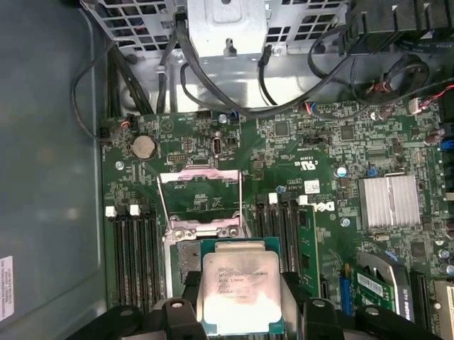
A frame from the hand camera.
[request] Choose right or left: which side of the thin locking levers at (163, 205) is the silver heat sink at (389, 200) on in the image?
[A] left
[B] right
[reply] B
[request] Is the silver heat sink at (389, 200) narrow enough for the fingers, given they open to 2cm?
[A] Yes
[B] No
[reply] B
